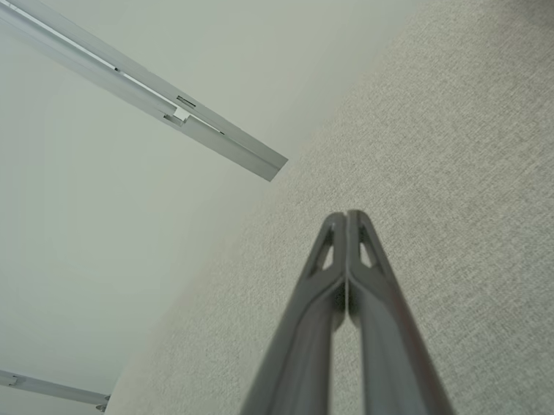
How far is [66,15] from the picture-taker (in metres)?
0.63

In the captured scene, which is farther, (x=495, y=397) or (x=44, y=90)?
(x=44, y=90)

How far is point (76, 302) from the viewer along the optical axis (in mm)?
1052

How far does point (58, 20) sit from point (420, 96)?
64.4cm

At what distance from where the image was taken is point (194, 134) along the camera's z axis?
76.3cm

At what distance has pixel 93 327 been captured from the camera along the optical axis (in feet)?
3.66

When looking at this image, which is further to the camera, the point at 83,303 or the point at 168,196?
the point at 83,303

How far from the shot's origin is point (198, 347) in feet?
1.28

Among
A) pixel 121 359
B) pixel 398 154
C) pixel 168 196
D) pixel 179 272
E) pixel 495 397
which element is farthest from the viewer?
pixel 121 359

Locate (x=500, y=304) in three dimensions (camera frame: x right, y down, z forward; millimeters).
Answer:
(96, 43, 145)

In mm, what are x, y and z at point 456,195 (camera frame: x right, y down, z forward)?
(99, -7, 187)

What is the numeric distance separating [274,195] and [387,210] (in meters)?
0.20

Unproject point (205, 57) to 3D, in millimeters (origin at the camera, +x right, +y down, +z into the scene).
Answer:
(-128, -273, 674)

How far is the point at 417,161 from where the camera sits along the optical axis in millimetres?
227

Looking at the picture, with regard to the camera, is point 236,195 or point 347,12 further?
point 236,195

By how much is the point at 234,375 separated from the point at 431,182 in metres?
0.22

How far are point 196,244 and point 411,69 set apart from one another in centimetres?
75.2

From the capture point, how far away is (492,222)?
0.532 ft

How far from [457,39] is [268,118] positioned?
1.700ft

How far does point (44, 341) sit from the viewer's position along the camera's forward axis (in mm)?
1140

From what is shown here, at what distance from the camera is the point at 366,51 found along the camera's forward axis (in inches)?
25.99

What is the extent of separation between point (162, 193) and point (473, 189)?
0.76 m

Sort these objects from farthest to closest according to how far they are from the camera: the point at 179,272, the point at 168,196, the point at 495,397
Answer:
the point at 179,272 → the point at 168,196 → the point at 495,397
